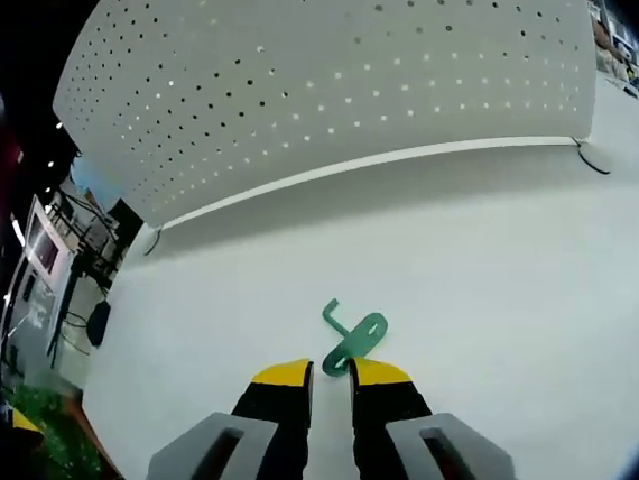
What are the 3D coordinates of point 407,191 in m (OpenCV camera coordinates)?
(0.075, -0.043, 0.191)

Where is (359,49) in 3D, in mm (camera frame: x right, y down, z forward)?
(30, -155, 144)

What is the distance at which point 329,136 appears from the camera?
0.218 metres

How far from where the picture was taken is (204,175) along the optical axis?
10.78 inches

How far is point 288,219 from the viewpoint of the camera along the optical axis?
0.233 metres

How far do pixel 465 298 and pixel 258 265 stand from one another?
0.169m

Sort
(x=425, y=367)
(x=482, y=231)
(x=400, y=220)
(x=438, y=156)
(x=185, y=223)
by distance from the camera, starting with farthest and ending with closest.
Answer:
1. (x=185, y=223)
2. (x=438, y=156)
3. (x=400, y=220)
4. (x=482, y=231)
5. (x=425, y=367)

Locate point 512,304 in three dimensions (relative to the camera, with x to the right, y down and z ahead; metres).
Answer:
(0.113, 0.037, 0.101)

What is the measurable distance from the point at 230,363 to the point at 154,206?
31.9cm

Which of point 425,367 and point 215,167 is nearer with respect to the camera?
point 425,367

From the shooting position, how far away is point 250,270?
209 millimetres

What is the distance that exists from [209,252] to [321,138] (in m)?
0.179

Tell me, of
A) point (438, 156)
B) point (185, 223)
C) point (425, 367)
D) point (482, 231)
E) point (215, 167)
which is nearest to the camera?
point (425, 367)

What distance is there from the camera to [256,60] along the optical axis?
158mm

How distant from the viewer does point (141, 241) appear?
41.9 centimetres

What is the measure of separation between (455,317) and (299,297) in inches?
4.23

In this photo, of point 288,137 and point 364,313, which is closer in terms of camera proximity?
point 364,313

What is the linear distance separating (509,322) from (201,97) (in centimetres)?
31.3

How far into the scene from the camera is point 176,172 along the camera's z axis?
271 mm

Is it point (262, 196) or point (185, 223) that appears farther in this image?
point (185, 223)

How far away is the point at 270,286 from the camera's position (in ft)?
0.615

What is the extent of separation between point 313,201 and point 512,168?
0.658 ft

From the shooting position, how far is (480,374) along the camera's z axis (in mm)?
89
